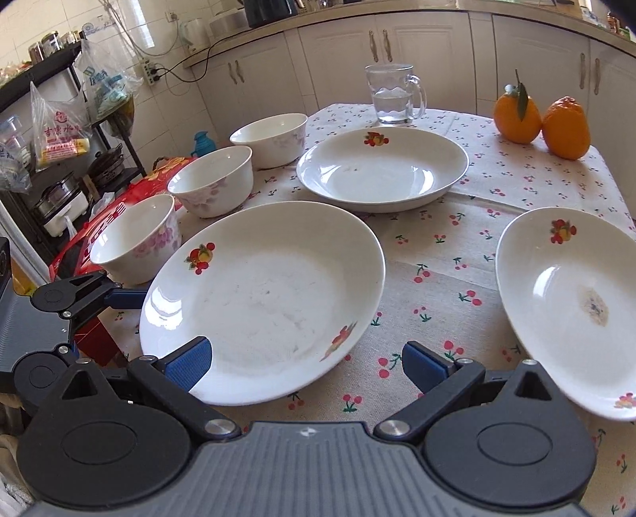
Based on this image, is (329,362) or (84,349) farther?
(84,349)

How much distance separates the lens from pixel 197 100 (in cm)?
156.7

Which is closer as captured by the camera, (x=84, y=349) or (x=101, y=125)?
(x=84, y=349)

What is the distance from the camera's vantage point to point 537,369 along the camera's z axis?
67mm

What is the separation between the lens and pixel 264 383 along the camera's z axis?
0.540 ft

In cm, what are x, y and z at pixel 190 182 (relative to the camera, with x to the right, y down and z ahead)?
(-14.8, -11.5, 34.3)

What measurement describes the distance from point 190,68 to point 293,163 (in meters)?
1.683

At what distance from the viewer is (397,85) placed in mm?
366

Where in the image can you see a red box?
(119, 211)

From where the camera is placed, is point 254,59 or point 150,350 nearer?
point 150,350

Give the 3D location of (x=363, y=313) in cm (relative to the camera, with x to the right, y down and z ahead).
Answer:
(3.2, 2.3, 16.4)

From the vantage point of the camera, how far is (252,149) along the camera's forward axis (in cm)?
34.5

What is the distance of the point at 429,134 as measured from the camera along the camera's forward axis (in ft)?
1.003

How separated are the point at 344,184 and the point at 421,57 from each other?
97.5 cm

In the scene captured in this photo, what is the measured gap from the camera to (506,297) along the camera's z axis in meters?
0.141

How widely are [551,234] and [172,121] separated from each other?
1.894 metres

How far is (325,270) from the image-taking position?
221 mm

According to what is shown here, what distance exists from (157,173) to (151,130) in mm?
1167
